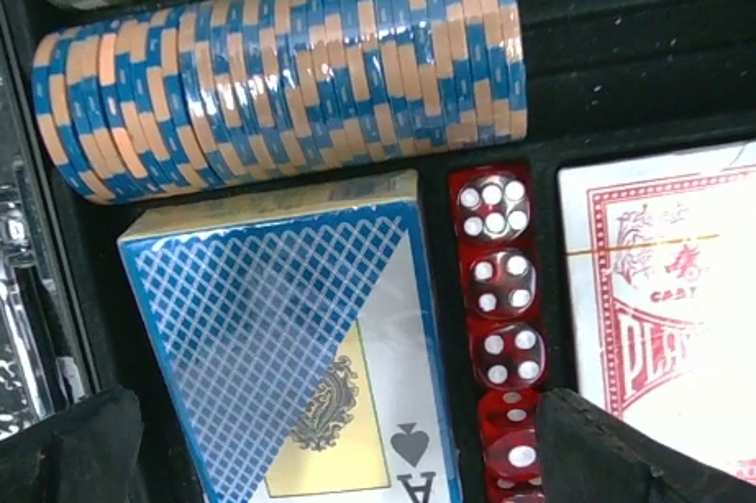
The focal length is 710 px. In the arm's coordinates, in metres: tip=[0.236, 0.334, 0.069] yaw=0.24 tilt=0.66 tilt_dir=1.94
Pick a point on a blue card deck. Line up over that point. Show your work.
Blue card deck: pixel (305, 359)
Spot straight below the gripper: (344, 373)
Gap right in the image ~ -0.009 m
Gap up in the image ~ 0.004 m
Image right, in the arm's axes = (cos(yaw), sin(yaw)) = (cos(0.24), sin(0.24)) = (0.971, 0.238)
Image up, in the arm's axes = (-sin(yaw), cos(yaw)) = (-0.238, 0.971)
Move = gap right * image right + gap up * image up = -0.009 * (0.971, 0.238) + 0.004 * (-0.238, 0.971) = (-0.010, 0.002) m
Target = tip + move = (0.236, 0.334) + (-0.010, 0.002) = (0.226, 0.336) m
Length of the move = sqrt((-0.010)**2 + 0.002**2) = 0.010 m
Already lined up (within 0.02 m)? 0.010 < 0.02, so yes
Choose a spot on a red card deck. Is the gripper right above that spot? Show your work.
Red card deck: pixel (724, 310)
Spot straight below the gripper: (344, 373)
Gap right in the image ~ 0.087 m
Gap up in the image ~ 0.016 m
Image right, in the arm's axes = (cos(yaw), sin(yaw)) = (cos(0.24), sin(0.24)) = (0.971, 0.238)
Image up, in the arm's axes = (-sin(yaw), cos(yaw)) = (-0.238, 0.971)
Move = gap right * image right + gap up * image up = 0.087 * (0.971, 0.238) + 0.016 * (-0.238, 0.971) = (0.081, 0.036) m
Target = tip + move = (0.236, 0.334) + (0.081, 0.036) = (0.317, 0.370) m
Length of the move = sqrt(0.081**2 + 0.036**2) = 0.089 m
Lined up (within 0.02 m)? 0.089 >= 0.02, so no
